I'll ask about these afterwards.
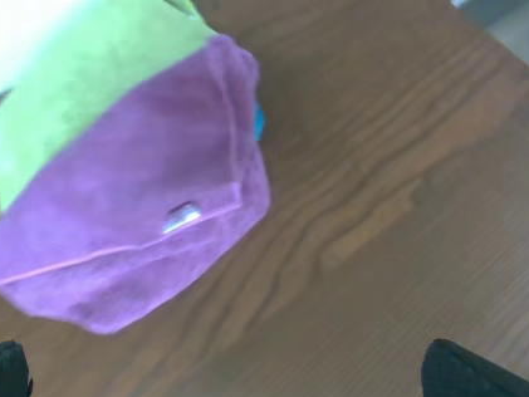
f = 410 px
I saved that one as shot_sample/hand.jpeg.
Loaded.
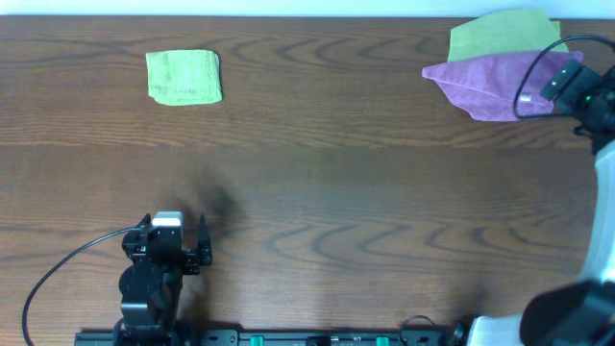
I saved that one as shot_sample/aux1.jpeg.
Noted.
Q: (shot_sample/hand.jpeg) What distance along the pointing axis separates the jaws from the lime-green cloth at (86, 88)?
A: 29.4 cm
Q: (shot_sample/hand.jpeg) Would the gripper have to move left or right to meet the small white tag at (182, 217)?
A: left
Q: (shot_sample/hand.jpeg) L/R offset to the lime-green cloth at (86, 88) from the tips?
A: left by 11.6 cm
